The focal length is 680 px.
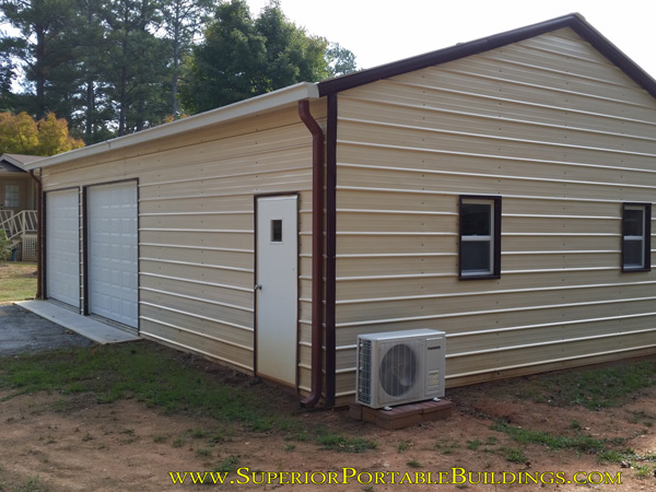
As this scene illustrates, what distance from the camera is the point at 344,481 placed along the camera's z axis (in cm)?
474

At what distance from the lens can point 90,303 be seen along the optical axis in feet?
42.1

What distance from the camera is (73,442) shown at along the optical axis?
5.79 metres

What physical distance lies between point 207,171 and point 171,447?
411cm

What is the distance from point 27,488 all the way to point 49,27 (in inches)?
1432

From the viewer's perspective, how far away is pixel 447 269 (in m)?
7.29

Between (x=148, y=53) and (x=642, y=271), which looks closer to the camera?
(x=642, y=271)

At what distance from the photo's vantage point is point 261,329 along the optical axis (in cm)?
763

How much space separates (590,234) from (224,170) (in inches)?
185

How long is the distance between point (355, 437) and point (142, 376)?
3380 mm

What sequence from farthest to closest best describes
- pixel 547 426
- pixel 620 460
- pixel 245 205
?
pixel 245 205, pixel 547 426, pixel 620 460

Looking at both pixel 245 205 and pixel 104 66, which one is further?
pixel 104 66

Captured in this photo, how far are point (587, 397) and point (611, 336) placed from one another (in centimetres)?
191

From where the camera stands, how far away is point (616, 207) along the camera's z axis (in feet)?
29.0

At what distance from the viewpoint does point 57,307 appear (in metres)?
13.8

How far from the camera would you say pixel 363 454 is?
5313mm

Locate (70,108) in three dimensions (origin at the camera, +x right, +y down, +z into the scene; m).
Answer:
(-13.54, -7.24, 36.81)

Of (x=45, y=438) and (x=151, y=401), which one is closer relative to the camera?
(x=45, y=438)

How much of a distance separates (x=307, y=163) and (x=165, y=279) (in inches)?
154

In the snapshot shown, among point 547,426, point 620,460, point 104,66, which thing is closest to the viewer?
point 620,460

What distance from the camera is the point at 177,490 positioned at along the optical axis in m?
4.65

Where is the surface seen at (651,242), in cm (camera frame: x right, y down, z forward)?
(449, -5, 920)

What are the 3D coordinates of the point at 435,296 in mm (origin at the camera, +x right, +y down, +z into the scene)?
(1149, 542, 7201)
